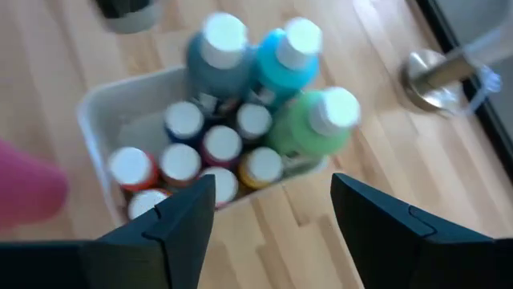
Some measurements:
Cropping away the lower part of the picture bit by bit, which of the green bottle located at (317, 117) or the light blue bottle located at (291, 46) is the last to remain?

the light blue bottle

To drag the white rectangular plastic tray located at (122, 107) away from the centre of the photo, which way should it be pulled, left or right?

left

